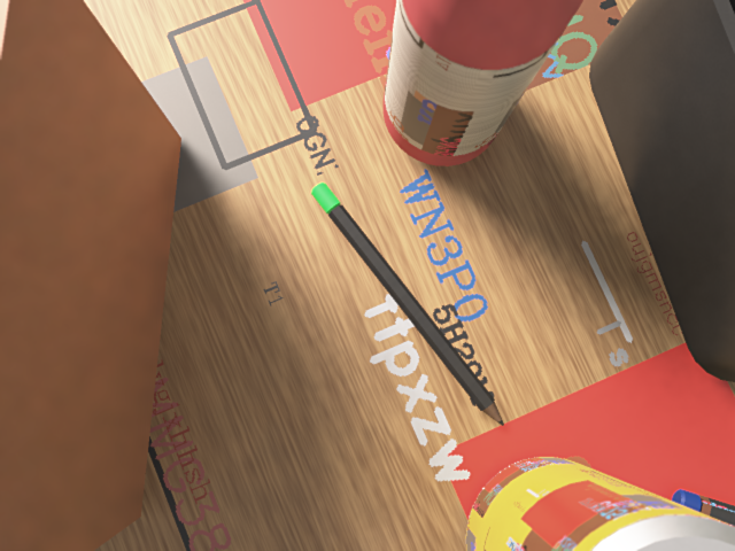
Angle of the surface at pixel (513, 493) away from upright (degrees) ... 0
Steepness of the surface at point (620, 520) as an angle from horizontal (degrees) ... 90
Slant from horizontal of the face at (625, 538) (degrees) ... 45
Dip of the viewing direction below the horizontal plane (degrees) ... 82
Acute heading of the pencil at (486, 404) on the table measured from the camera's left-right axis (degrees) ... 52
